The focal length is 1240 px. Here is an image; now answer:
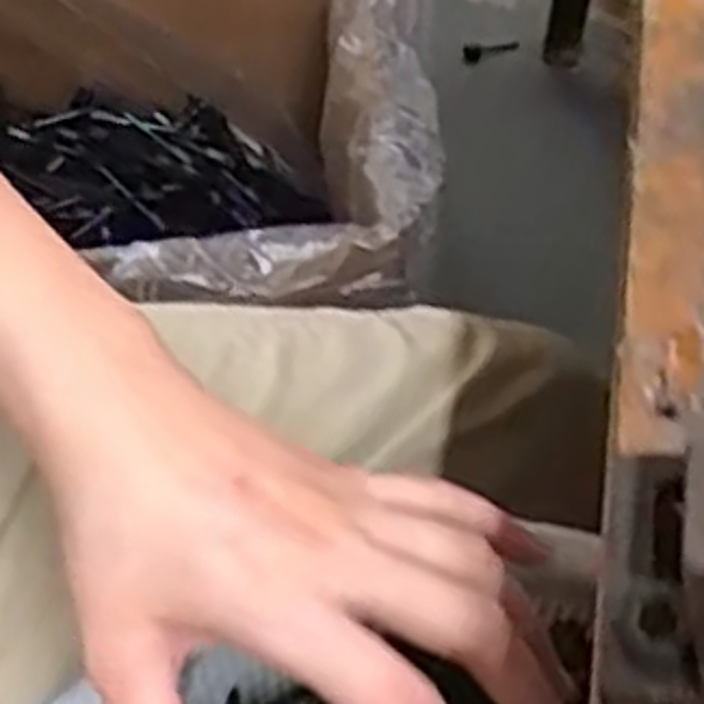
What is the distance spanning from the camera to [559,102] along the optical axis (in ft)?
4.131

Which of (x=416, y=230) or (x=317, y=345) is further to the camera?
(x=416, y=230)

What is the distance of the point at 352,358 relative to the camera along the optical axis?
0.483 meters

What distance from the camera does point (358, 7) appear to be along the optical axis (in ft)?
2.336

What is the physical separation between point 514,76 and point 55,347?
1016mm

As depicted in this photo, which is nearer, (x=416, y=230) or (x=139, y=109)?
(x=416, y=230)

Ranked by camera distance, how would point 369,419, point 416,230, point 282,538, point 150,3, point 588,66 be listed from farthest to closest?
point 588,66 → point 150,3 → point 416,230 → point 369,419 → point 282,538

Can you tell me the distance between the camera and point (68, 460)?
1.089ft

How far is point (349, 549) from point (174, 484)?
4.9 cm

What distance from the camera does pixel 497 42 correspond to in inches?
50.98

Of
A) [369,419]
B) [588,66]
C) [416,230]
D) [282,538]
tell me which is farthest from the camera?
[588,66]

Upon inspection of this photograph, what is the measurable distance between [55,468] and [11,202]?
82 mm

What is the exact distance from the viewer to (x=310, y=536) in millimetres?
329

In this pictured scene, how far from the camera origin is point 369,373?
47.5 cm

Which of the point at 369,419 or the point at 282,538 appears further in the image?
the point at 369,419

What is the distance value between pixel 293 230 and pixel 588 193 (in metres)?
0.675

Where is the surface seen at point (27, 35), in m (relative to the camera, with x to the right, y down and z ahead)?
(-0.226, -0.220, 0.846)

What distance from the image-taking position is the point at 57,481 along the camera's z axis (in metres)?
0.333

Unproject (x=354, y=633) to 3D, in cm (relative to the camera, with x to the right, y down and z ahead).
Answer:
(0.0, 7.0, 31.9)

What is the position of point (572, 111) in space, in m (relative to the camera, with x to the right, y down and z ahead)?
(0.223, -0.244, 1.249)

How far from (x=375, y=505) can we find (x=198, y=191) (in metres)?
0.589

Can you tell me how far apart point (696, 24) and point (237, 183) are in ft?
2.033

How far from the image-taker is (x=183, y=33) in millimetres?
856
